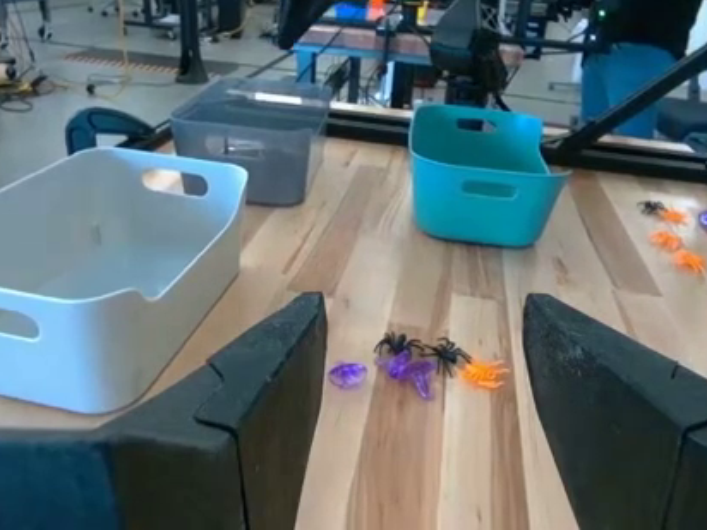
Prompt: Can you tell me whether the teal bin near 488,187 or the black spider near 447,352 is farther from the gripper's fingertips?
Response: the teal bin

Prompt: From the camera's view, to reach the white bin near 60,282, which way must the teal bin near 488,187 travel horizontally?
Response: left

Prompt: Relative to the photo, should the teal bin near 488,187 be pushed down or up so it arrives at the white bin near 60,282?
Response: down

